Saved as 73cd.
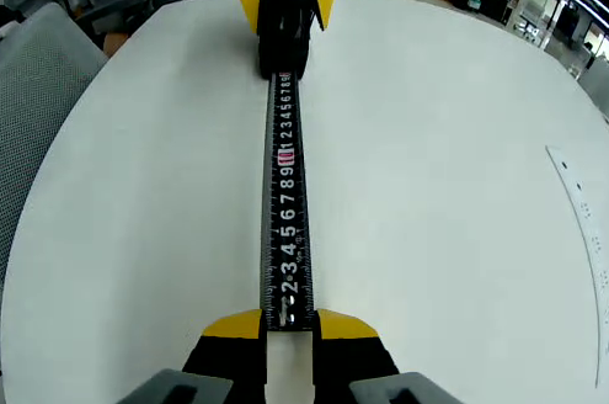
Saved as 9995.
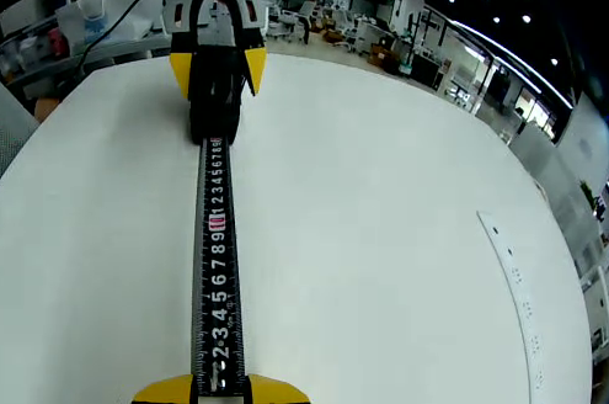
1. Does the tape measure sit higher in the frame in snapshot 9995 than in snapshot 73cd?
No.
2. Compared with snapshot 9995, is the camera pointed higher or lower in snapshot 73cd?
Lower.
